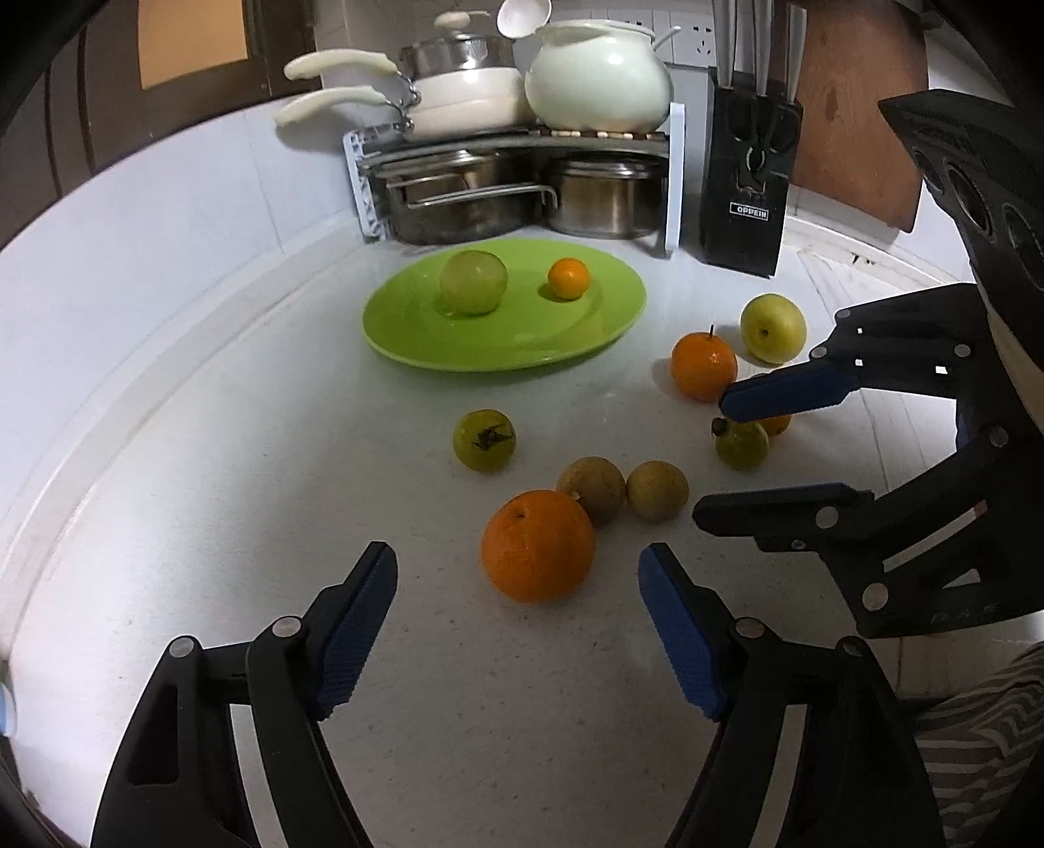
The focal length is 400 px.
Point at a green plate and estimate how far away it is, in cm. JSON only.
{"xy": [408, 325], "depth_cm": 28.6}
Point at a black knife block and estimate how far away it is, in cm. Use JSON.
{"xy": [744, 178], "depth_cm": 28.3}
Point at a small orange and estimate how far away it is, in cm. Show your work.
Position in the image: (538, 543)
Opposite edges: (481, 546), (594, 546)
Apparent span = 594 - 481 = 113 px
Physical span ≈ 4.0 cm
Depth = focal length · physical span / apparent span = 400 · 4.0 / 113 = 14.2 cm
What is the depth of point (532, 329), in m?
0.273
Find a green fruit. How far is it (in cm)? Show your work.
Position in the image: (483, 437)
Opposite edges: (484, 409), (484, 472)
Apparent span = 472 - 409 = 63 px
Physical span ≈ 2.9 cm
Depth = focal length · physical span / apparent span = 400 · 2.9 / 63 = 18.4 cm
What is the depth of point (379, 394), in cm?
24.7
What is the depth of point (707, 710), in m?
0.061
